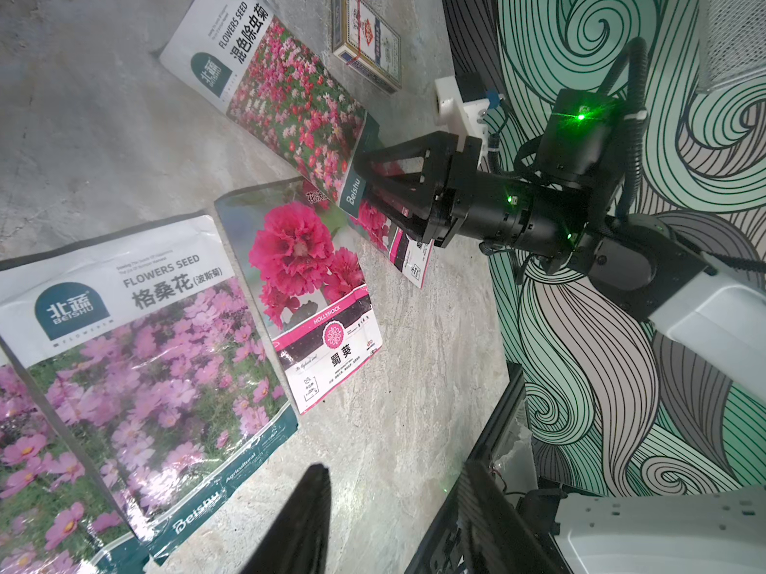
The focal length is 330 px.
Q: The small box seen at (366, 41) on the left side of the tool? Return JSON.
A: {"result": true}
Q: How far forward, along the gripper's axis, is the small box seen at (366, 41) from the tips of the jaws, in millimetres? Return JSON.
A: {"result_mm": 339}
